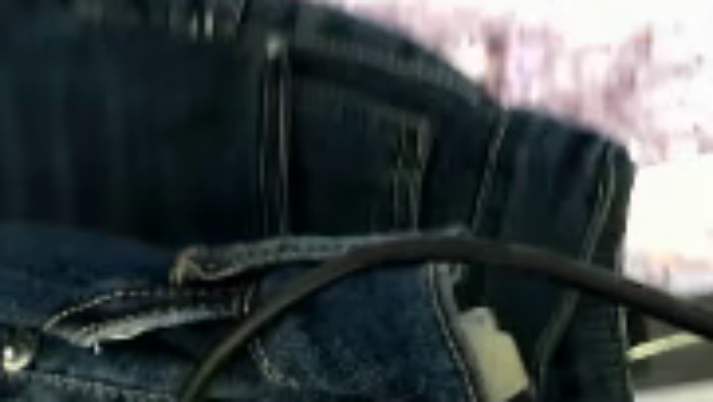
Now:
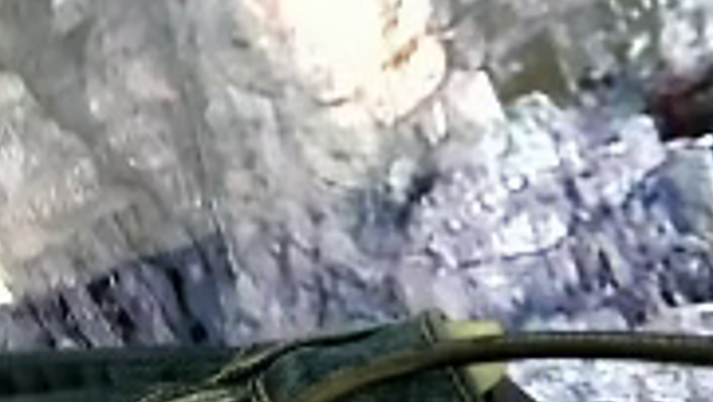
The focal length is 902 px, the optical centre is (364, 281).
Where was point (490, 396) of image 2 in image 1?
on the gripper
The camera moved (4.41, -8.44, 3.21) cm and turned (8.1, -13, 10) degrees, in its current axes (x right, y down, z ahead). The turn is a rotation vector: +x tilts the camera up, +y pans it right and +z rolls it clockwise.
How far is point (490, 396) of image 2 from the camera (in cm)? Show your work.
In image 1: it moves with the camera, so can't triangulate
Depth by eye ≈ 15.0 cm
